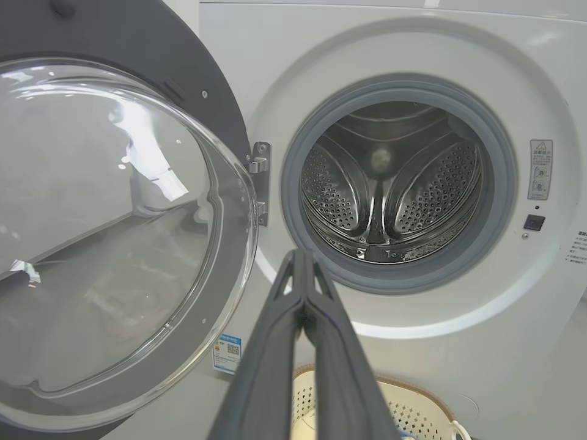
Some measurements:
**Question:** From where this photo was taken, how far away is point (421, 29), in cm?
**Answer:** Approximately 34.6 cm.

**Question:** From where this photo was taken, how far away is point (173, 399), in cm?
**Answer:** Approximately 62.1 cm.

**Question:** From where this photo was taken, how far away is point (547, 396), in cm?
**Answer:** Approximately 67.9 cm.

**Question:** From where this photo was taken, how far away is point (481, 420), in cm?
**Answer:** Approximately 53.4 cm.

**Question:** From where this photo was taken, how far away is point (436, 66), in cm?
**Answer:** Approximately 35.9 cm.

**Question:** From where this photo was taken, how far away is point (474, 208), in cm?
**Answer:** Approximately 43.7 cm.

